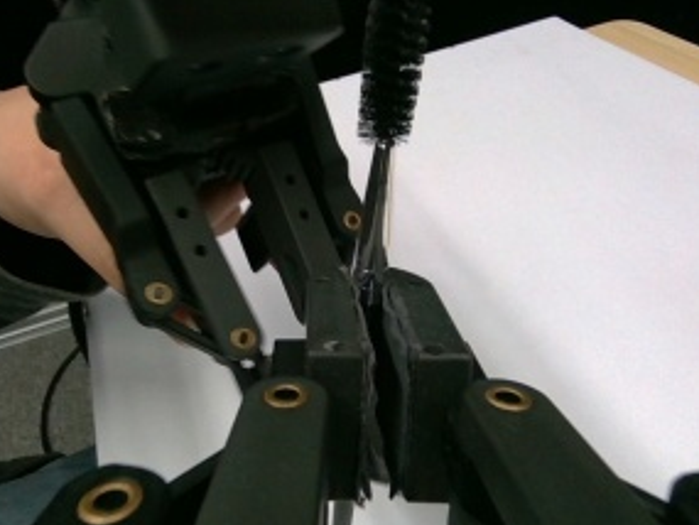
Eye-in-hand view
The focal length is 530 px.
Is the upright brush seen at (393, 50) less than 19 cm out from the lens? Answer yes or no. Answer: yes
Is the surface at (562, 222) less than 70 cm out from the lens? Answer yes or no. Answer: yes
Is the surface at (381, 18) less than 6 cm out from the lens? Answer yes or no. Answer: no
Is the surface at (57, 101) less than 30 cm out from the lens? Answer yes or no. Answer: yes
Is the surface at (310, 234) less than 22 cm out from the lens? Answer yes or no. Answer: yes
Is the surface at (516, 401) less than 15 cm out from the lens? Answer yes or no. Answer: yes
